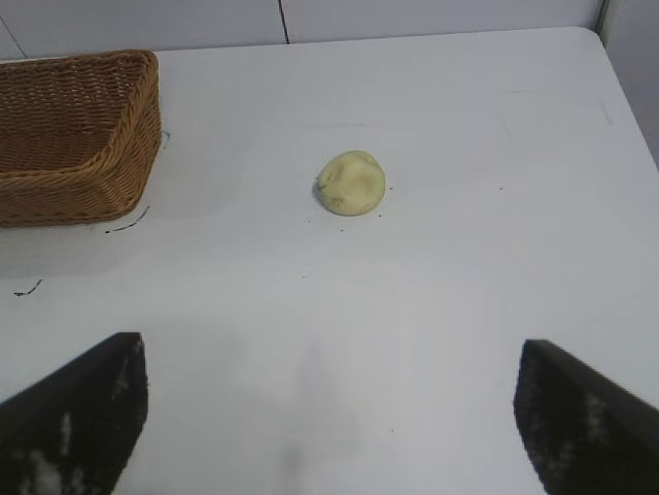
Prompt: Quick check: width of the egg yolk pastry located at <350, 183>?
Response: Around 6.7cm

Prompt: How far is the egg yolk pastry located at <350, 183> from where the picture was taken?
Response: Around 48.0cm

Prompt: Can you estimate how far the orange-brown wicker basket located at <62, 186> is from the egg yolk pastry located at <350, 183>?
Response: Around 24.5cm

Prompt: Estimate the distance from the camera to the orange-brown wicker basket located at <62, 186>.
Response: Around 44.6cm

